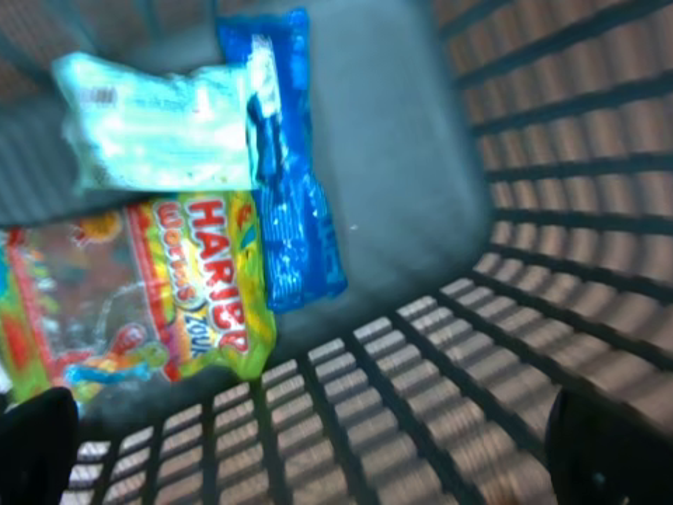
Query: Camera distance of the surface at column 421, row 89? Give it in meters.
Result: about 0.357 m
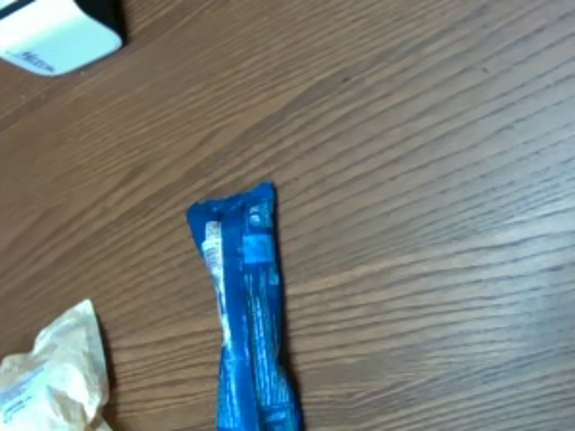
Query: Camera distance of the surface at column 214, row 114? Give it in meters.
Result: about 0.438 m
